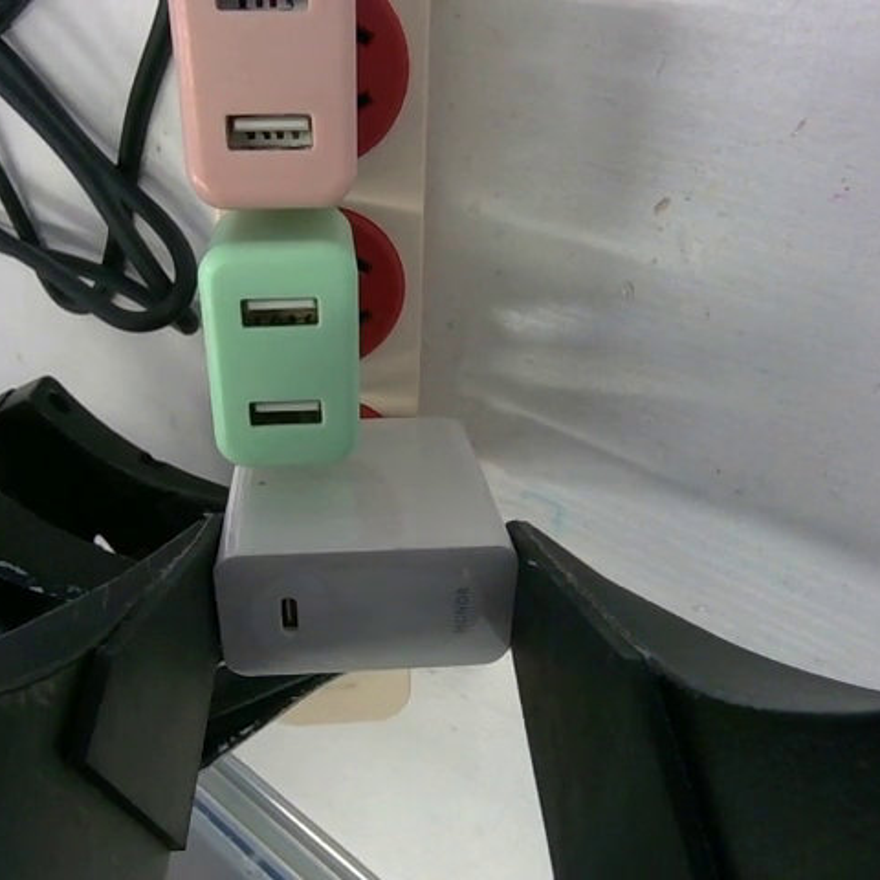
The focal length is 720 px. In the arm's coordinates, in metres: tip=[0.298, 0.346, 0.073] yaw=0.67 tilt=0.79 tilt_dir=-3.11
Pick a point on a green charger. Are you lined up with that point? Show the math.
Green charger: pixel (277, 270)
Where the gripper would land if it went straight down: (365, 538)
Error right in the image ≈ -0.002 m
Error up in the image ≈ 0.057 m
Image right, in the arm's axes = (cos(yaw), sin(yaw)) = (cos(0.67), sin(0.67)) = (0.784, 0.621)
Image up, in the arm's axes = (-sin(yaw), cos(yaw)) = (-0.621, 0.784)
Move = error right * image right + error up * image up = -0.002 * (0.784, 0.621) + 0.057 * (-0.621, 0.784) = (-0.037, 0.043) m
Goal = tip + move = (0.298, 0.346) + (-0.037, 0.043) = (0.261, 0.389) m
Distance to move = sqrt((-0.037)^2 + 0.043^2) = 0.057 m
Lined up (within 0.02 m)? 0.057 >= 0.02, so no
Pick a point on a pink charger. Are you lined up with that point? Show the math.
Pink charger: pixel (266, 65)
Where the gripper would land if it went straight down: (365, 538)
Error right in the image ≈ -0.004 m
Error up in the image ≈ 0.086 m
Image right, in the arm's axes = (cos(yaw), sin(yaw)) = (cos(0.67), sin(0.67)) = (0.784, 0.621)
Image up, in the arm's axes = (-sin(yaw), cos(yaw)) = (-0.621, 0.784)
Move = error right * image right + error up * image up = -0.004 * (0.784, 0.621) + 0.086 * (-0.621, 0.784) = (-0.057, 0.065) m
Goal = tip + move = (0.298, 0.346) + (-0.057, 0.065) = (0.241, 0.411) m
Distance to move = sqrt((-0.057)^2 + 0.065^2) = 0.086 m
Lined up (within 0.02 m)? 0.086 >= 0.02, so no
